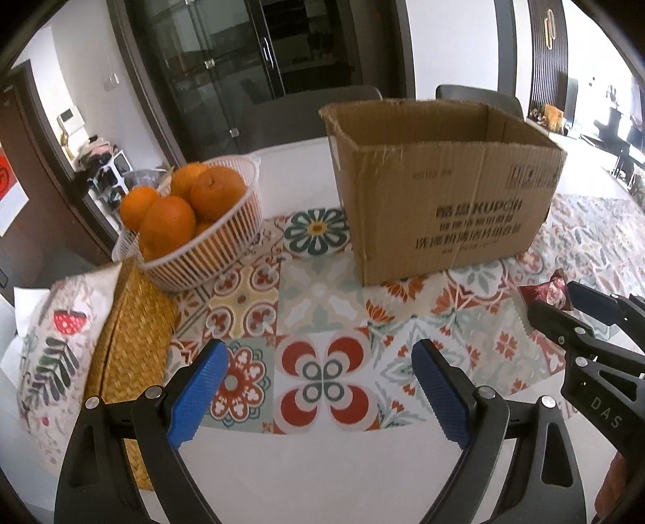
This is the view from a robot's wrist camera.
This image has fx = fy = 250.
What's the camera's distance to point (385,95)? A rough figure will do. About 1231 millimetres from the camera.
how far between point (309,146) and point (381,208)
A rough figure will do. ~420 millimetres
How much extra distance from the camera does point (178,89) have compared with point (385,111)? A rough figure will do. Just about 769 millimetres.
